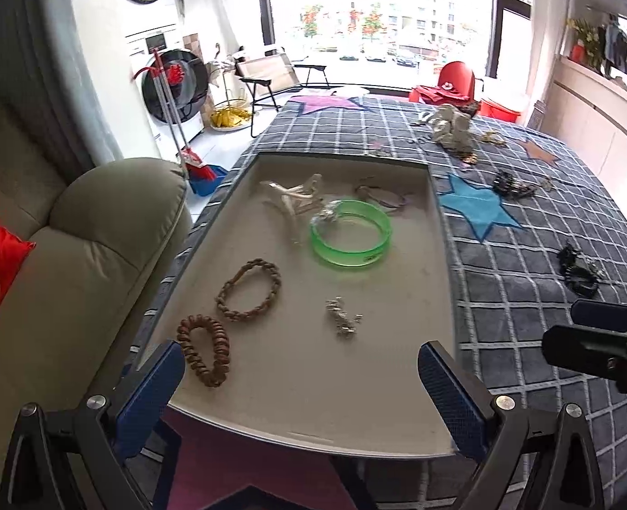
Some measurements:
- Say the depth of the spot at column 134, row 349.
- About 7.8 inches
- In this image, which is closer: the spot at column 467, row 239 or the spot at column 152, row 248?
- The spot at column 467, row 239
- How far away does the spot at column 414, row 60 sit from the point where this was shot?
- About 66.8 inches
